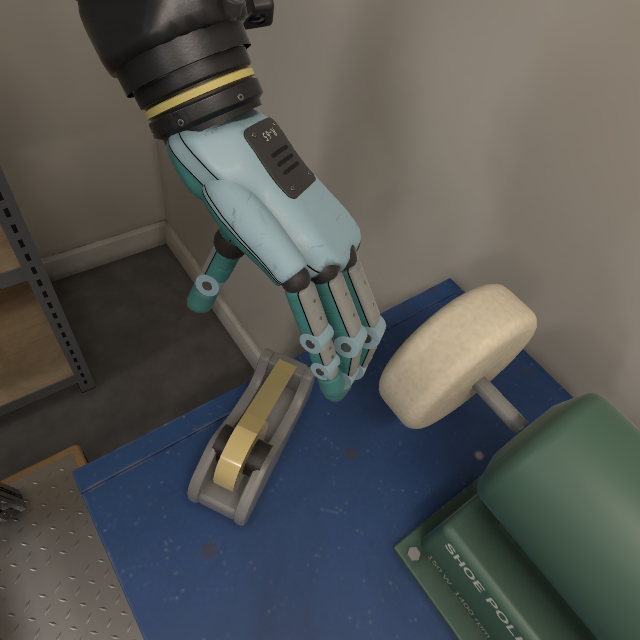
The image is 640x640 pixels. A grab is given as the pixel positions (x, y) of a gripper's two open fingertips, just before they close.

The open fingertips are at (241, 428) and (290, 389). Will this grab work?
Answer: No

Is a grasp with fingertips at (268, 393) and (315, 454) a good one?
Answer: No

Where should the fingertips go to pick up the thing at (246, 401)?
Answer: [[219, 408], [293, 443]]

